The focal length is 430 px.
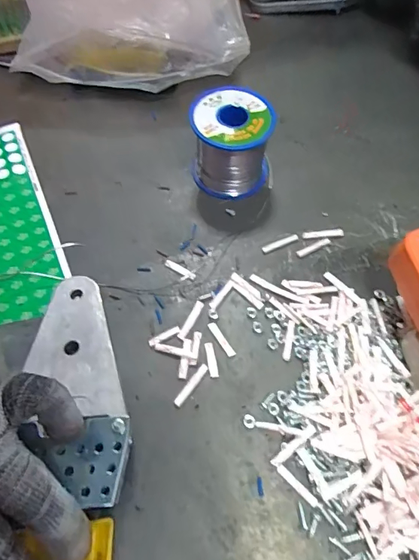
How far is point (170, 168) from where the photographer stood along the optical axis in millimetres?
379

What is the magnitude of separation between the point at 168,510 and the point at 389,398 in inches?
5.97

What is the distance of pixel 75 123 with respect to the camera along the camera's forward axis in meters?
0.417

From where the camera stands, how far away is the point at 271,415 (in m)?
0.282

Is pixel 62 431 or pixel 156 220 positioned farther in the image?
pixel 156 220

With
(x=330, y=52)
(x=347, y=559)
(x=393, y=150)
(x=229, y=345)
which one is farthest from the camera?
(x=330, y=52)

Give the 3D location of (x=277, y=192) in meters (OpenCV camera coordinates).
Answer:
(0.059, -0.076, 0.362)

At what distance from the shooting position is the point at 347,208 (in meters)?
0.361

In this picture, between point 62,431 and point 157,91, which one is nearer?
point 62,431

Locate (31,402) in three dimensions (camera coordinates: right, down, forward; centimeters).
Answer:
(-8.2, 5.6, 21.2)

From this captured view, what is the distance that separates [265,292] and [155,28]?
24.8 cm

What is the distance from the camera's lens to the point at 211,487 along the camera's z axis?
0.880ft

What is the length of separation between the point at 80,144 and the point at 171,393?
0.809ft

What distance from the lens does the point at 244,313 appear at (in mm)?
316

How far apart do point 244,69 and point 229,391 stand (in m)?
0.339

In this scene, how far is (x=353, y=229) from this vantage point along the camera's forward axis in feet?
1.150

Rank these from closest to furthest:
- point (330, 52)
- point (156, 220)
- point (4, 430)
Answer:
point (4, 430)
point (156, 220)
point (330, 52)

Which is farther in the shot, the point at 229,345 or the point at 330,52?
the point at 330,52

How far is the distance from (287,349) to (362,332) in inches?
2.16

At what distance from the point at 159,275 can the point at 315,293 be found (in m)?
0.119

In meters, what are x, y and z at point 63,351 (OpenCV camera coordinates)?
(-0.089, 0.043, 0.277)

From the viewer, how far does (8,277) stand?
12.91 inches

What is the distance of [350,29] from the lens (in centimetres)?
48.5
